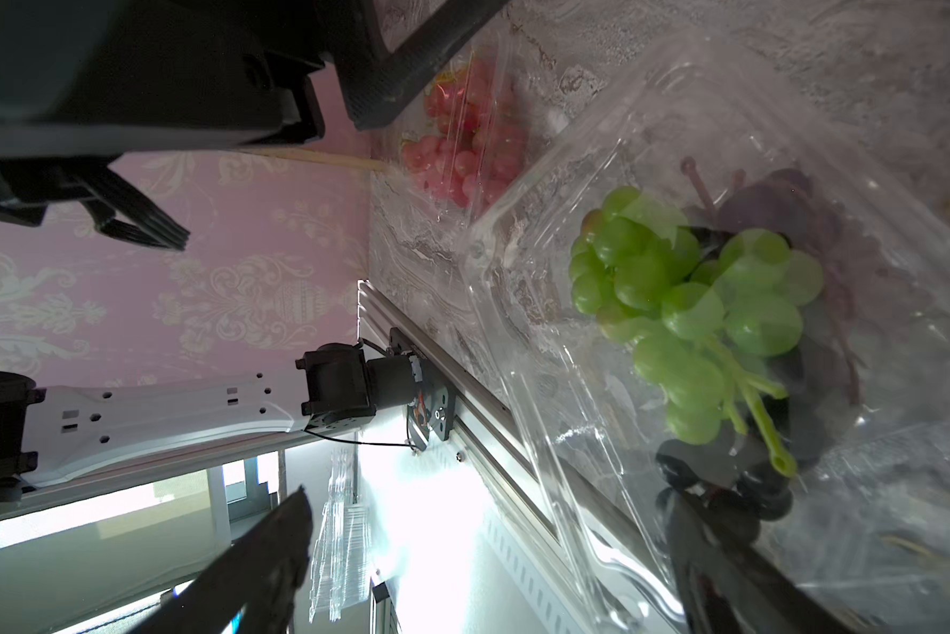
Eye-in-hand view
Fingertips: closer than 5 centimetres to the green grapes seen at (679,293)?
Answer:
No
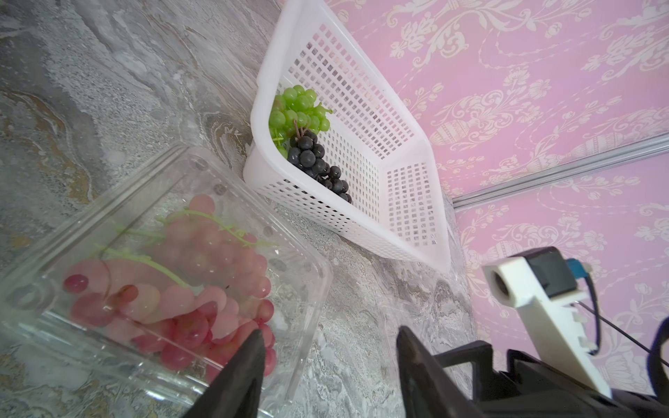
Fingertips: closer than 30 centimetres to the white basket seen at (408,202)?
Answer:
No
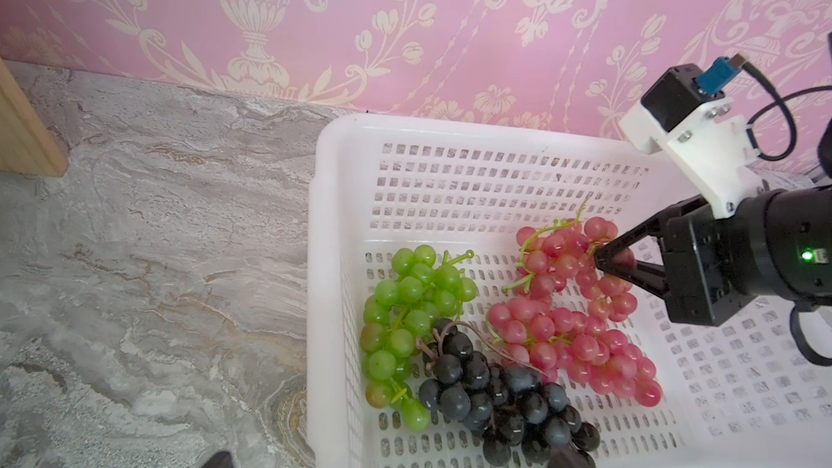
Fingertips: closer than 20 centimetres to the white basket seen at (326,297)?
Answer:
Yes
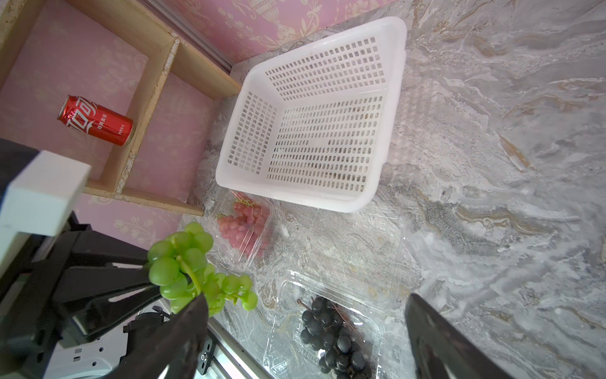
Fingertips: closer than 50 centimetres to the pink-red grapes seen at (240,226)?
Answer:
Yes
